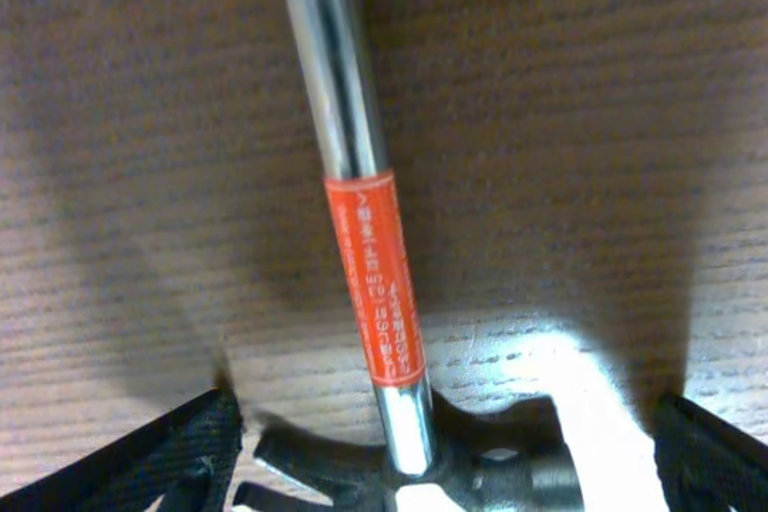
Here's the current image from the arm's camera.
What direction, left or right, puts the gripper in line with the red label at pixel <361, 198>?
left

